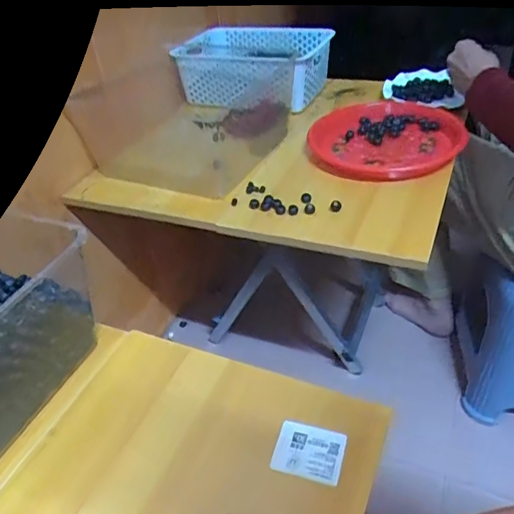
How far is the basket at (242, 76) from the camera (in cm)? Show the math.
Endpoints: (169, 54), (328, 56)
True span ≈ 34.0 cm
Span in the image = sqrt((328 - 169)^2 + (56 - 54)^2) = 159 px
Focal length ≈ 500 px
Distance = focal length * true span / span in the image = 500 * 34.0 / 159 = 106.9 cm
